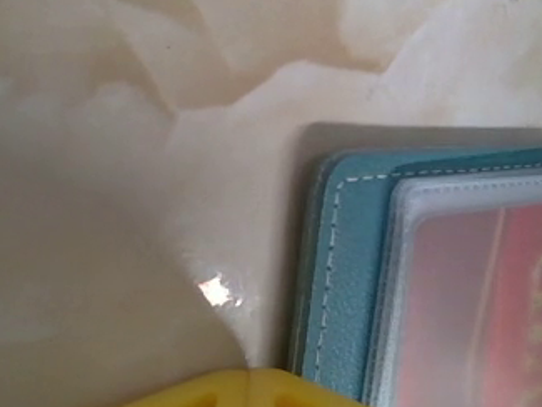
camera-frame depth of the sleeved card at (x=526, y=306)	114 mm
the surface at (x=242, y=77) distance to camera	82 mm
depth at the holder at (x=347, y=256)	91 mm
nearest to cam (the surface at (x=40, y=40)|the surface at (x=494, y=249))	the surface at (x=40, y=40)
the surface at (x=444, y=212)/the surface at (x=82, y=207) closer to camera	the surface at (x=82, y=207)
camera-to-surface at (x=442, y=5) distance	99 mm
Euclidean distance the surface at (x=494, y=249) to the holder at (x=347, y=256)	29 mm
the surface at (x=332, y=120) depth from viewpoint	92 mm
